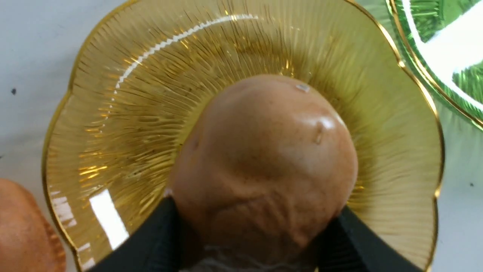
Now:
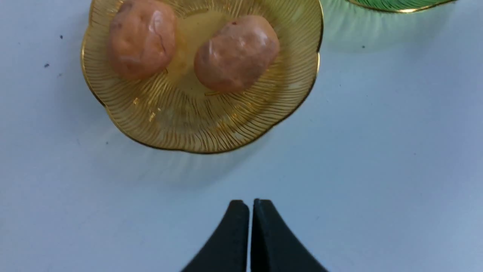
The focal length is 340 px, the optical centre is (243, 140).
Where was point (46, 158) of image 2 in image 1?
out of view
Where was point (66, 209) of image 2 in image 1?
out of view
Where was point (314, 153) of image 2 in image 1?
out of view
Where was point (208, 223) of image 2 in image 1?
out of view
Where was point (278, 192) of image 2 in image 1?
out of view
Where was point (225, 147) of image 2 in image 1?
out of view
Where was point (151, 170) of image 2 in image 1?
out of view
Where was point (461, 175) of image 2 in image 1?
out of view
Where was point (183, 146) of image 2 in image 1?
out of view
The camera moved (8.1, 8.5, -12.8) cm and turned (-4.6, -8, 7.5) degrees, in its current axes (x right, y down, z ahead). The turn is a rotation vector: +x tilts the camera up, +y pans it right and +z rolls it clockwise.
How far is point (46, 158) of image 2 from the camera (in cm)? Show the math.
In image 1: out of view, so can't triangulate
Estimated depth: about 37.1 cm
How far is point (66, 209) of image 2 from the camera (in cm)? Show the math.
In image 1: out of view, so can't triangulate
Estimated depth: about 36.3 cm
